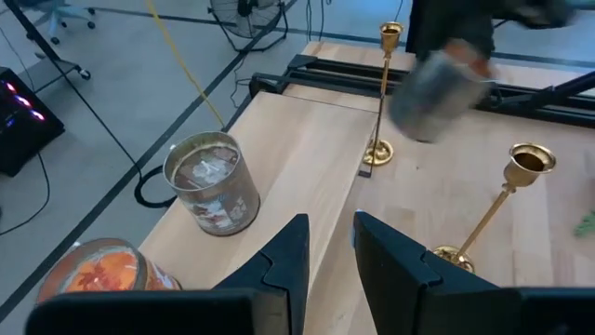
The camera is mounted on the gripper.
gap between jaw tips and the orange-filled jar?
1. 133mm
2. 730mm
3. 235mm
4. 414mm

3. 235mm

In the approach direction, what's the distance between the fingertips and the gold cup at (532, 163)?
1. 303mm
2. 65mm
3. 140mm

3. 140mm

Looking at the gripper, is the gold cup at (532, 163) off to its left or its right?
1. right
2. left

1. right

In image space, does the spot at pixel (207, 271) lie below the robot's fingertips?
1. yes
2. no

1. yes

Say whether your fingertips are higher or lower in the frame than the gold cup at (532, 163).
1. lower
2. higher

1. lower

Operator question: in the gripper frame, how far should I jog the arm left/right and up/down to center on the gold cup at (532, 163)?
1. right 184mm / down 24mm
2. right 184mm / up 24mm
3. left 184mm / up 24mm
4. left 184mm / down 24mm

1. right 184mm / down 24mm

